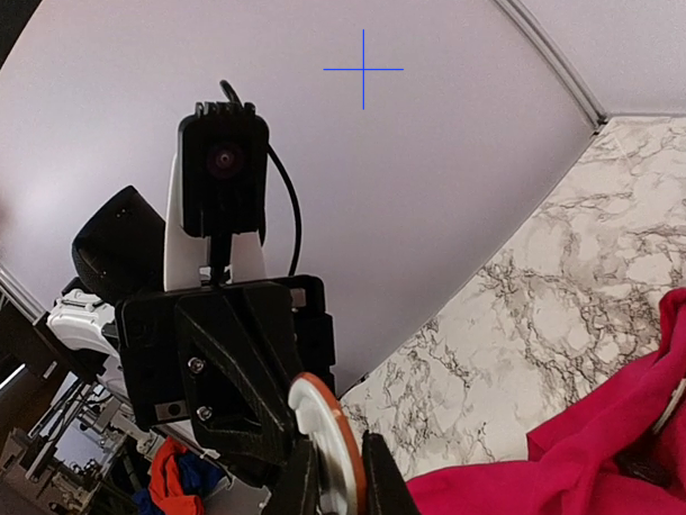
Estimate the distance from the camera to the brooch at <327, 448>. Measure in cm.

~8.1cm.

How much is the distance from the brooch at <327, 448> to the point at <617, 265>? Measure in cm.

~40.4cm.

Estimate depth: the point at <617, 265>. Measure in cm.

~34.8cm.

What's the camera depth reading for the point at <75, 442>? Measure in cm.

~298.4cm.

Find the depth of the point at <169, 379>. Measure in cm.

~15.7cm.

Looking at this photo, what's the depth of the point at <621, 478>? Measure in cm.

~14.4cm.

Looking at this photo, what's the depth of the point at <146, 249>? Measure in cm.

~21.3cm.

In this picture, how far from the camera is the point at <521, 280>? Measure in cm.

~47.6cm.

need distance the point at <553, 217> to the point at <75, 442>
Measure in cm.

~436.4cm.

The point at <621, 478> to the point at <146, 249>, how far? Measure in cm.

~29.9cm.

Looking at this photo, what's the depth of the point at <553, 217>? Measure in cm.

~50.4cm.

